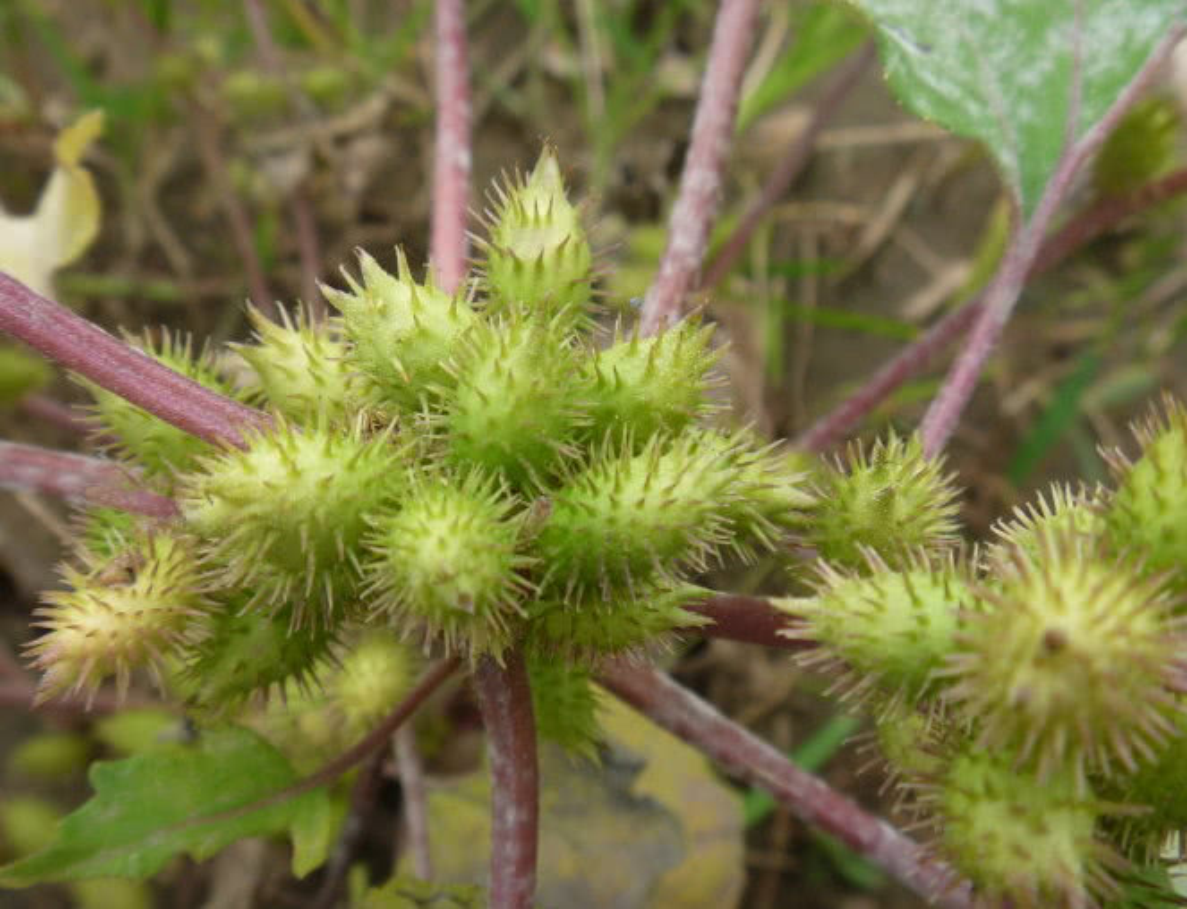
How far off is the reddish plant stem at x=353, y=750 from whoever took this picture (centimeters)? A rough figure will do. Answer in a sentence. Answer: Seen from the camera, the reddish plant stem at x=353, y=750 lies at a depth of 17 centimeters.
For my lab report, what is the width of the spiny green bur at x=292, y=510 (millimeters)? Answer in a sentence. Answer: The estimated width of the spiny green bur at x=292, y=510 is 14 millimeters.
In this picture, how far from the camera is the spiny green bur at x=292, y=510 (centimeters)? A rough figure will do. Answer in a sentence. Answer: The distance from the camera to the spiny green bur at x=292, y=510 is 14 centimeters.
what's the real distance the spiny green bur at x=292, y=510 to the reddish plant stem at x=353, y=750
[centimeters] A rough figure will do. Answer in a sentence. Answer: The straight-line distance between the spiny green bur at x=292, y=510 and the reddish plant stem at x=353, y=750 is 4 centimeters.
